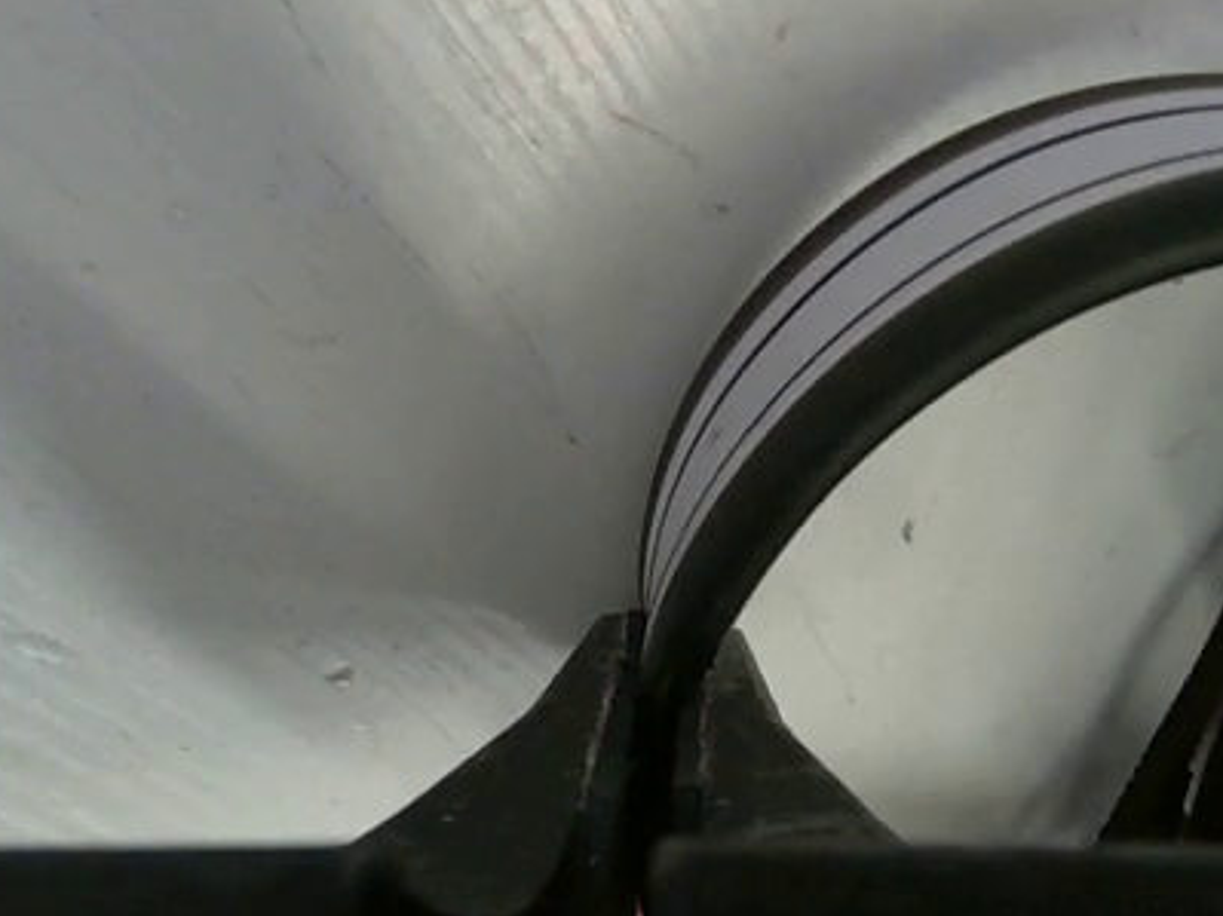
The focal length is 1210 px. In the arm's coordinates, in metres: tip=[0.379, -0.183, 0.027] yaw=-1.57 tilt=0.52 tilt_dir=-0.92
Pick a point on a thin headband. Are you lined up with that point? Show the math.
Thin headband: at (988, 228)
Spot straight below the gripper: (657, 621)
Error right in the picture ~ 0.024 m
Error up in the picture ~ 0.058 m
Picture right, in the arm's axes = (cos(yaw), sin(yaw)) = (cos(-1.57), sin(-1.57)) = (0.001, -1.000)
Picture up, in the arm's axes = (-sin(yaw), cos(yaw)) = (1.000, 0.001)
Move = error right * picture right + error up * picture up = 0.024 * (0.001, -1.000) + 0.058 * (1.000, 0.001) = (0.058, -0.024) m
Goal = tip + move = (0.379, -0.183) + (0.058, -0.024) = (0.437, -0.207) m
Length of the move = sqrt(0.058**2 + (-0.024)**2) = 0.063 m
Lined up (within 0.02 m)? 0.063 >= 0.02, so no
